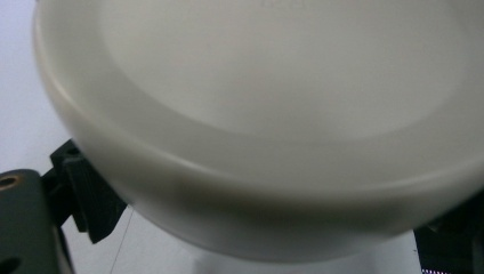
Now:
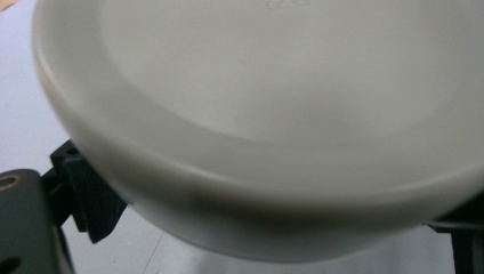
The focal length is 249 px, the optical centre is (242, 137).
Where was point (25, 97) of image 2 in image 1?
out of view
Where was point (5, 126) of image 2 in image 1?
out of view
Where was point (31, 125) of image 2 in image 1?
out of view
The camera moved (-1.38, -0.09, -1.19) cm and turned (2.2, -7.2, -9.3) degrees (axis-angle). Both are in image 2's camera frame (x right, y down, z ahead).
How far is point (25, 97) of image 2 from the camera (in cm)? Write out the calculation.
In image 1: out of view, so can't triangulate
Depth ≈ 23.0 cm
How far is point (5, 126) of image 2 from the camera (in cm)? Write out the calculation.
In image 1: out of view, so can't triangulate
Depth ≈ 21.2 cm
